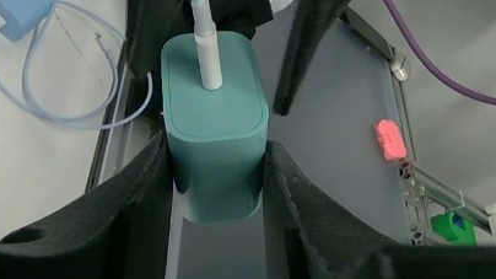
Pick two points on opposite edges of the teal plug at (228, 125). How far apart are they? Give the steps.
Real size: about 2.6 cm
Edges: (166, 130), (266, 123)
Apparent size = sqrt((266 - 166)^2 + (130 - 123)^2) = 100 px
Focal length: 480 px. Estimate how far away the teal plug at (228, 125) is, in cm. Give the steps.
Depth = focal length * real size / apparent size = 480 * 2.6 / 100 = 12.5 cm
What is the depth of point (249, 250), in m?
0.49
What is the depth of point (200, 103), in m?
0.13
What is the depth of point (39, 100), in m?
0.40
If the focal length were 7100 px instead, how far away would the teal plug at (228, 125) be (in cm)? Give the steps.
Depth = focal length * real size / apparent size = 7100 * 2.6 / 100 = 184.6 cm
